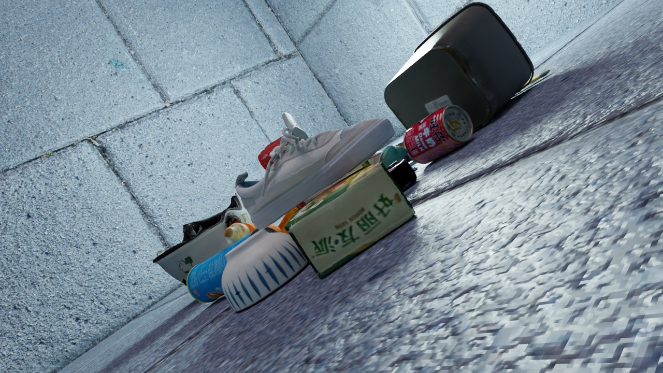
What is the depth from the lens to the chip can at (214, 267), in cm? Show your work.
Edge pixels: (188, 274), (258, 232)
Actual size across the line of sight ≈ 13.4 cm
Size in the image = sqrt((258 - 188)^2 + (274 - 232)^2) = 82 px
Focal length ≈ 480 px
Distance from the camera = focal length * actual size / size in the image = 480 * 13.4 / 82 = 78.4 cm
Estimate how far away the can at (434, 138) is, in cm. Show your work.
Edge pixels: (407, 150), (470, 117)
Actual size across the line of sight ≈ 11.1 cm
Size in the image = sqrt((470 - 407)^2 + (150 - 117)^2) = 71 px
Distance from the camera = focal length * actual size / size in the image = 480 * 11.1 / 71 = 75.0 cm
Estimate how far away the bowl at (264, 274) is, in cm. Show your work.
Edge pixels: (223, 290), (294, 242)
Actual size across the line of sight ≈ 10.8 cm
Size in the image = sqrt((294 - 223)^2 + (290 - 242)^2) = 86 px
Distance from the camera = focal length * actual size / size in the image = 480 * 10.8 / 86 = 60.3 cm
